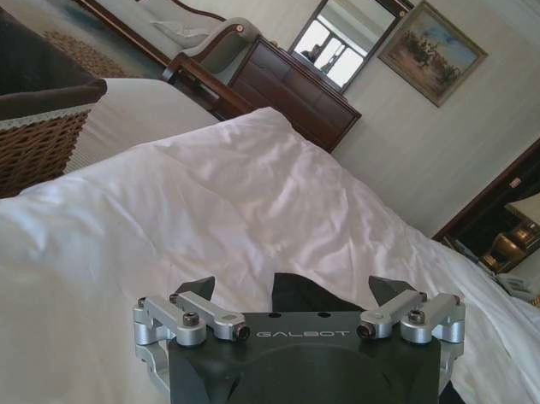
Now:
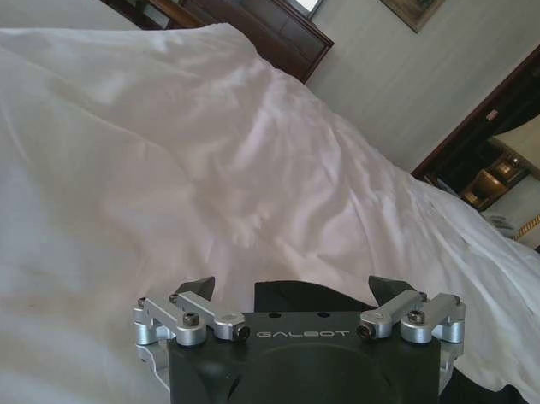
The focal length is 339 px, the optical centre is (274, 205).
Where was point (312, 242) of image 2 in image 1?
[312, 264]
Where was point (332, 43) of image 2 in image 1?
[360, 115]
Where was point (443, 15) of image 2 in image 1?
[463, 93]
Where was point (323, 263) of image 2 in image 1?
[316, 274]
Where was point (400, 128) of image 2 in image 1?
[424, 191]
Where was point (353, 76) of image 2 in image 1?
[379, 142]
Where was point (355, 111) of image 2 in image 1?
[381, 173]
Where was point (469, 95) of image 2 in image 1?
[491, 163]
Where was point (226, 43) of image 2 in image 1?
[268, 126]
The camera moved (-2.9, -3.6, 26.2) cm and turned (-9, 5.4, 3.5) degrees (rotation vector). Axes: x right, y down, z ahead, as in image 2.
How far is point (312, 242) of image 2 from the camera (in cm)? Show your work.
Same point in image 1: (312, 264)
Lens distortion: small
With the camera's turn undone = (312, 264) rotated by (9, -5.4, -3.5) degrees = (281, 209)
Shift in y = 209 − 242 = -33 px
Pixels from centre = 209 − 205 = 4 px
Depth = (focal length × move down − pixels from centre × move ahead) / shift = (339 × (-3.6) − 4 × 26.2) / (-33) = (-1220.4 − 104.8) / (-33) = -1325.2 / (-33) = 40.2 cm
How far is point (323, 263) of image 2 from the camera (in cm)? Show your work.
Same point in image 1: (316, 274)
Lens distortion: small
With the camera's turn undone = (316, 274) rotated by (9, -5.4, -3.5) degrees = (286, 218)
Shift in y = 218 − 263 = -45 px
Pixels from centre = 218 − 205 = 13 px
Depth = (focal length × move down − pixels from centre × move ahead) / shift = (339 × (-3.6) − 13 × 26.2) / (-45) = (-1220.4 − 340.6) / (-45) = -1561 / (-45) = 34.7 cm
